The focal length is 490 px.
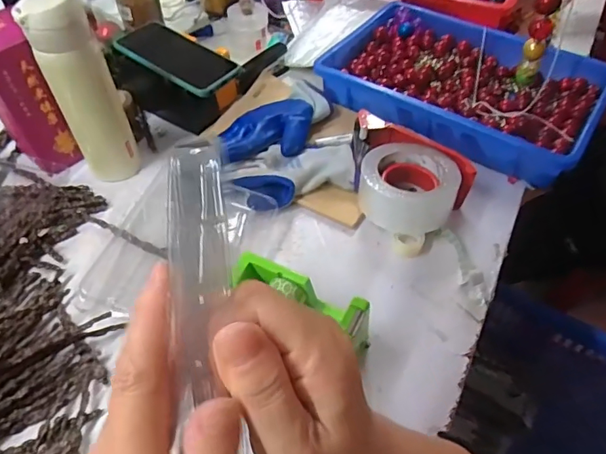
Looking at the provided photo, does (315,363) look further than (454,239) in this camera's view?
No

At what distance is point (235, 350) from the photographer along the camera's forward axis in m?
0.180

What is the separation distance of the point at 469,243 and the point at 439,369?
0.541ft

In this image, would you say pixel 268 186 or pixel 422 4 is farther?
pixel 422 4

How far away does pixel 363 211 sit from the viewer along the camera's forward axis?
0.565 metres

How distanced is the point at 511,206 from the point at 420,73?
229 mm

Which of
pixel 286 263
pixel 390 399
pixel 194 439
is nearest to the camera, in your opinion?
pixel 194 439

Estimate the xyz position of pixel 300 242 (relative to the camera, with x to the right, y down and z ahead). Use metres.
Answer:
(-0.002, 0.018, 0.559)

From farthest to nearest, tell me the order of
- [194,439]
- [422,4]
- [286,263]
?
[422,4] > [286,263] > [194,439]

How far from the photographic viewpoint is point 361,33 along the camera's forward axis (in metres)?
0.737

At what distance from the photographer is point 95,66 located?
0.532 metres

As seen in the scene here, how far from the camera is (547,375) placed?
921 mm

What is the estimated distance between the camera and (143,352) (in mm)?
180

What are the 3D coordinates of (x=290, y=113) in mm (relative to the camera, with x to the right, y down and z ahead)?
(-14, -146, 636)

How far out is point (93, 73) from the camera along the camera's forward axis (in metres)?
0.534

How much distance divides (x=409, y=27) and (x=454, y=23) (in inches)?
2.80

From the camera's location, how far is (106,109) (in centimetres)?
56.5

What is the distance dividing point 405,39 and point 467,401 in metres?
0.639

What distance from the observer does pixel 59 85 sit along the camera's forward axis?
53.4 cm

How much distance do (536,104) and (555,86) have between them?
0.081m

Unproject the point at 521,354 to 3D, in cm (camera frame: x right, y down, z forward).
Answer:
(42.5, 24.7, 91.8)

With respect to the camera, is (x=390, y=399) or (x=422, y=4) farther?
(x=422, y=4)

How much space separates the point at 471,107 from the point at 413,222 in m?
0.205
